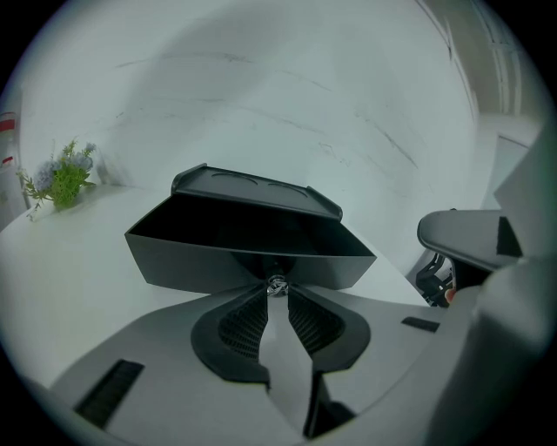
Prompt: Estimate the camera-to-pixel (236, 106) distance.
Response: Pixel (236, 106) is at a depth of 192 mm.

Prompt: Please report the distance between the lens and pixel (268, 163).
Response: Pixel (268, 163) is at a depth of 261 mm.

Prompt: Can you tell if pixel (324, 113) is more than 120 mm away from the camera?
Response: yes

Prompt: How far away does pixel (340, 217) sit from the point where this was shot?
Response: The z-distance from the camera to pixel (340, 217) is 192 mm.

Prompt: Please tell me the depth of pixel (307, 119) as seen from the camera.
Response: The depth of pixel (307, 119) is 229 mm.

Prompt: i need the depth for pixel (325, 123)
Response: Measured from the camera, pixel (325, 123) is 239 mm away.

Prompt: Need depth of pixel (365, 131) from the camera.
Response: From the viewpoint of this photo, pixel (365, 131) is 259 mm away.

